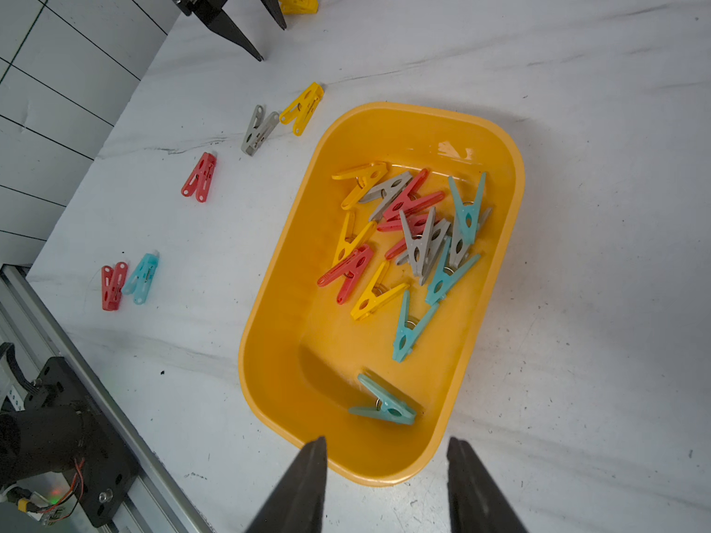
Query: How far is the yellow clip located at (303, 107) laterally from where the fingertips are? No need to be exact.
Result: left 98 mm
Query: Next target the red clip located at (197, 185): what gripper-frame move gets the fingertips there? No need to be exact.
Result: left 230 mm, then up 15 mm, then forward 316 mm
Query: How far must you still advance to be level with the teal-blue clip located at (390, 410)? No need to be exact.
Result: roughly 120 mm
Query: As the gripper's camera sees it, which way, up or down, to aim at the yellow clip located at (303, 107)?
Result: up
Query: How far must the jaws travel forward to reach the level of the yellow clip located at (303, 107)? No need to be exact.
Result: roughly 329 mm
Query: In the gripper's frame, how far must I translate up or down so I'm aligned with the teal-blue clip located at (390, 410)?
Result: down 114 mm
